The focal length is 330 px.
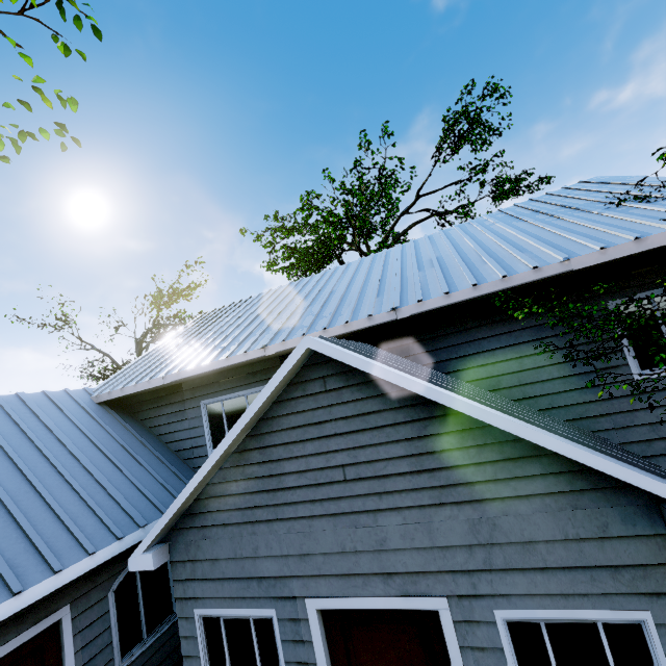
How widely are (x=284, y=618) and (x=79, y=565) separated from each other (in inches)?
141

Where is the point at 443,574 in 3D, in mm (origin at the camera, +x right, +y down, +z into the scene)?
(1224, 2672, 3678)

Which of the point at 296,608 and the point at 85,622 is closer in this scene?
the point at 296,608

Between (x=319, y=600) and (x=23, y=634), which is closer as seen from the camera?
(x=319, y=600)

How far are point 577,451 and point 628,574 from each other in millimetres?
1276

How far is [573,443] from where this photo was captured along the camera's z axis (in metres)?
3.33

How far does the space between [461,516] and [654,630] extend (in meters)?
1.78

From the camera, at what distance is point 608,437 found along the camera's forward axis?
18.6 feet

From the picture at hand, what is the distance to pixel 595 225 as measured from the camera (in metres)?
6.34

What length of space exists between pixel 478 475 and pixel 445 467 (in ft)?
1.10

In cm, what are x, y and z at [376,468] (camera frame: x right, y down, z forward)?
(52, 164, 403)

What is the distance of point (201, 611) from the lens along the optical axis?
4.69m

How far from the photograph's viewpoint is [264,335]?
822 centimetres

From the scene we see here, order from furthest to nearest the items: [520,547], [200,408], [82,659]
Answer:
[200,408]
[82,659]
[520,547]

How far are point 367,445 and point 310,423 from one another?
796 millimetres

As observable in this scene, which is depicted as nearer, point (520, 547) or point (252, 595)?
point (520, 547)

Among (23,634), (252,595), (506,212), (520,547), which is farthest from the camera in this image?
(506,212)

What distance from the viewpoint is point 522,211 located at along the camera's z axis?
9.73 m

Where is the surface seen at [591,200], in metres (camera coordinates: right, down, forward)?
(6.27, -3.22, 8.07)

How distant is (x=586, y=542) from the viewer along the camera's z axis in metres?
3.26

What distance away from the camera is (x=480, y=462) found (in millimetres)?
3656

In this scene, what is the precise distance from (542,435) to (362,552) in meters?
2.47

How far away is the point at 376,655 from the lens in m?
3.96
